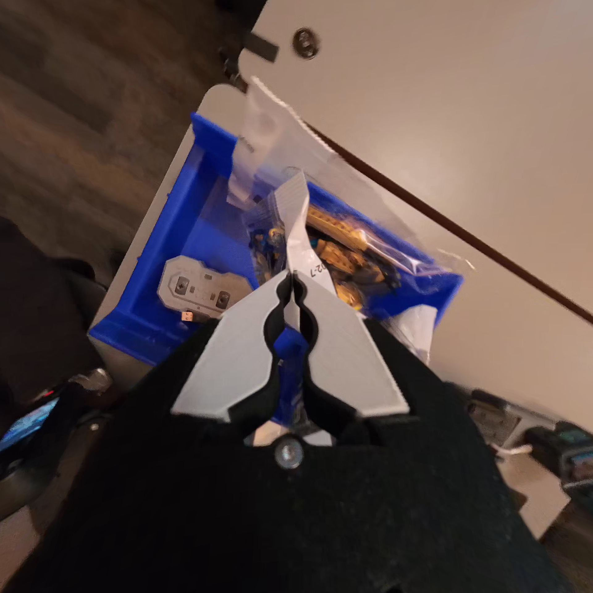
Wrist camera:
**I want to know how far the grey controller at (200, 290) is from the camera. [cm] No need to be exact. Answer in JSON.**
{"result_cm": 29}

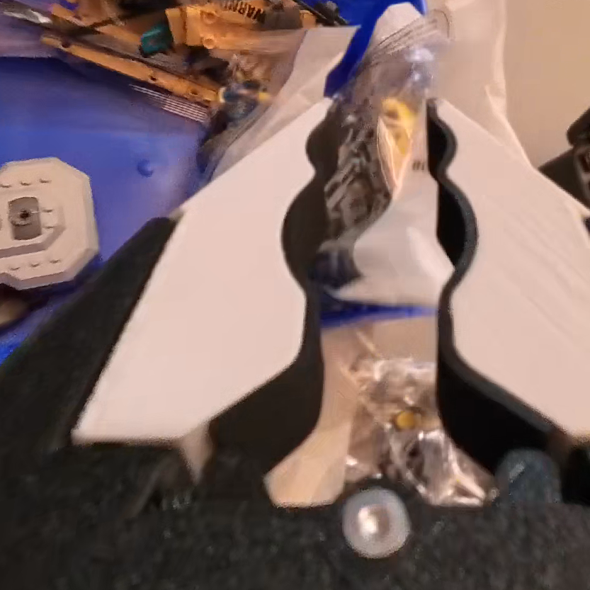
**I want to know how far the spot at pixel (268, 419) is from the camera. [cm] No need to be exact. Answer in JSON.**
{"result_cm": 7}

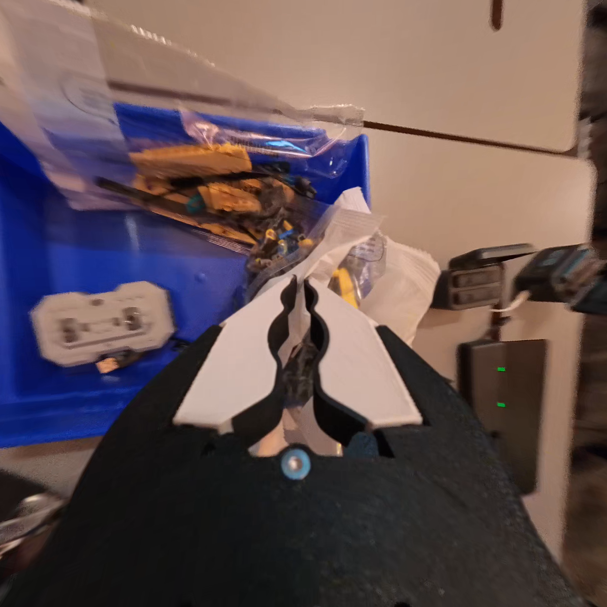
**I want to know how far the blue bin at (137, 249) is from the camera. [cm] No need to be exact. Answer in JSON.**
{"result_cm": 26}

